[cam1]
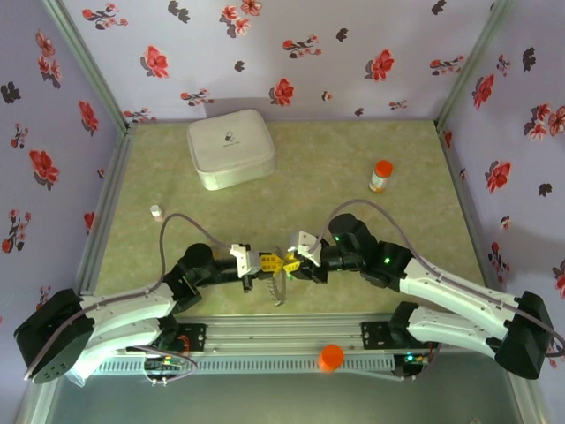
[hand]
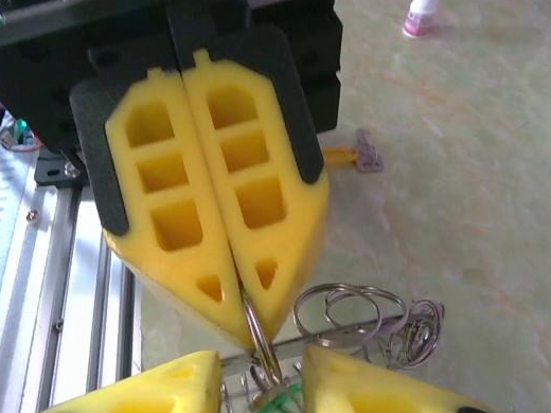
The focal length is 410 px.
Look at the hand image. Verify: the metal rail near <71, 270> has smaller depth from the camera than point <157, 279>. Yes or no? No.
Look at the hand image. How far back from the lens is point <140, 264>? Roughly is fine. Roughly 9 centimeters.
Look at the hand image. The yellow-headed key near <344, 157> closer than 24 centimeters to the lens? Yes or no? No.
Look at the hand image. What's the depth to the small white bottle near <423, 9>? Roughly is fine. Roughly 45 centimeters.
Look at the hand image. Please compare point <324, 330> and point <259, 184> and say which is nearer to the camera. Point <259, 184>.
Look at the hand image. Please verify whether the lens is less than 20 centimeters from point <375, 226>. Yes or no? No.
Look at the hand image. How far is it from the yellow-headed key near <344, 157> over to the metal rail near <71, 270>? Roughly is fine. Roughly 24 centimeters.
